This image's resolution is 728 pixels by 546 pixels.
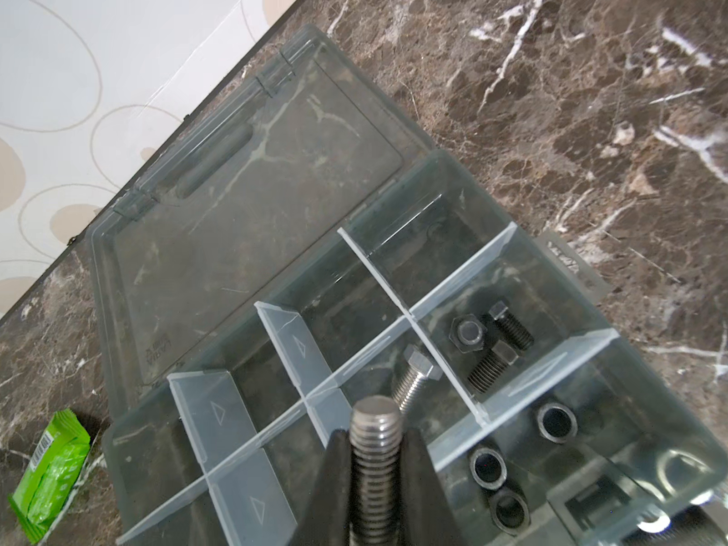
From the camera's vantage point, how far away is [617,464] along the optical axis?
0.16m

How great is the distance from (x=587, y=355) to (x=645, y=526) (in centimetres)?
10.1

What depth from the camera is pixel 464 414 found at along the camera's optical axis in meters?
0.19

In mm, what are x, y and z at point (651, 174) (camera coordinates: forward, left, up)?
(192, -187, 60)

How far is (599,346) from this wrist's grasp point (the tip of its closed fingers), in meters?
0.11

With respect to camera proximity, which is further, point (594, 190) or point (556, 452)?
point (594, 190)

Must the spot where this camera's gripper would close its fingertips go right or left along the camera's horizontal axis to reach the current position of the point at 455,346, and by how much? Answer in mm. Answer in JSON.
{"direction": "right", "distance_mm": 59}

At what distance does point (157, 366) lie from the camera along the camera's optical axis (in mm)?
276

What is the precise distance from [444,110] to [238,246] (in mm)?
207

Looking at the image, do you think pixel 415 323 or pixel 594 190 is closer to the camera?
pixel 415 323

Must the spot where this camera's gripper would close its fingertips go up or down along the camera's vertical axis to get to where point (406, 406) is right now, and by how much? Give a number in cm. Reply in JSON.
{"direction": "down", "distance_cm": 2.8}

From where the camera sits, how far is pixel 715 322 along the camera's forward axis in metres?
0.17

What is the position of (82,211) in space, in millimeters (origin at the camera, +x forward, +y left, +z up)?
(366, 325, 67)

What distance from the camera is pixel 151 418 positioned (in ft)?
0.77

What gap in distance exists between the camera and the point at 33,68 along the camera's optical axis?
0.898 ft

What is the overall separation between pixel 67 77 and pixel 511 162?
39.5cm

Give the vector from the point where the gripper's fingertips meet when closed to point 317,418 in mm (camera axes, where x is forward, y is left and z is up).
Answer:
(73, 28, -23)

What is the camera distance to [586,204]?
0.20 metres

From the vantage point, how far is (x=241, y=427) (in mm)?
223

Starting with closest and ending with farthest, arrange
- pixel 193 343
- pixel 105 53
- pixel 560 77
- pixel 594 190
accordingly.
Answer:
pixel 594 190
pixel 560 77
pixel 193 343
pixel 105 53

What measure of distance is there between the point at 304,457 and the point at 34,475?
24.0 centimetres

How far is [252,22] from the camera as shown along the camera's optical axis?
1.127 feet

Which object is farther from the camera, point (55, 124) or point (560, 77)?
point (55, 124)

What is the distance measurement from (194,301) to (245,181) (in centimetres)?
11.2

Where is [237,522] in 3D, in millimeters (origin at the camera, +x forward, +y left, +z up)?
(176, 71, -131)

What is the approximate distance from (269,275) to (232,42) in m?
0.26

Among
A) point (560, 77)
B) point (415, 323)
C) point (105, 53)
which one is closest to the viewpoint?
point (415, 323)
